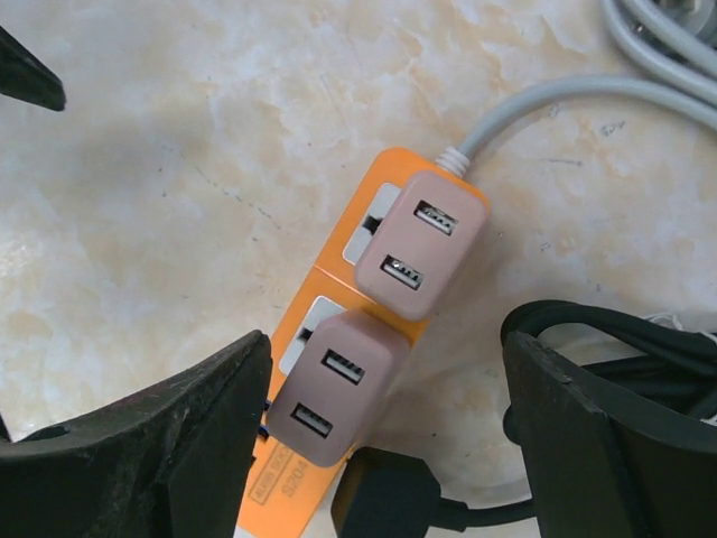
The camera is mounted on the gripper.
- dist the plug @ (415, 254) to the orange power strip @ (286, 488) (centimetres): 11
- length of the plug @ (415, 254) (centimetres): 4
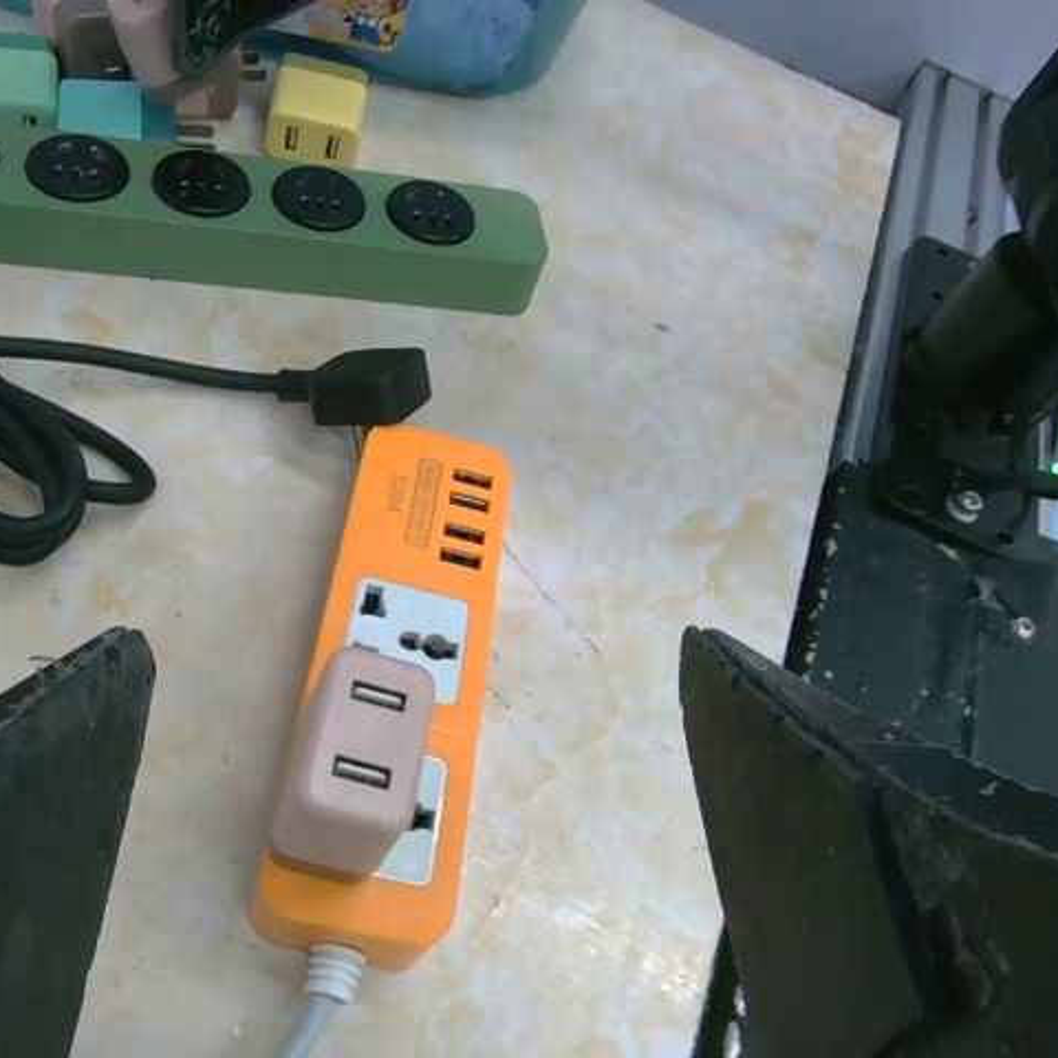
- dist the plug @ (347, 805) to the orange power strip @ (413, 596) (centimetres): 9
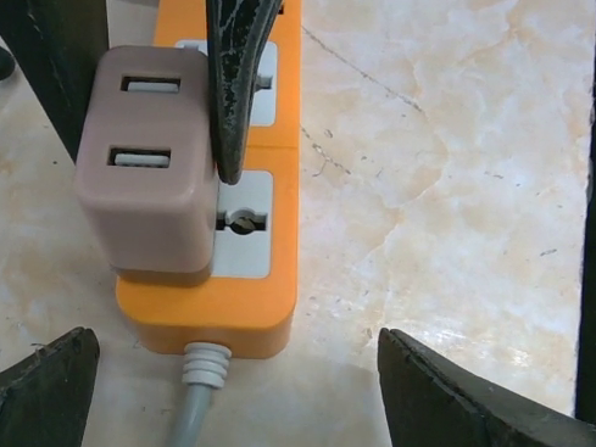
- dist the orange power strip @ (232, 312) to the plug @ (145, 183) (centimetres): 5
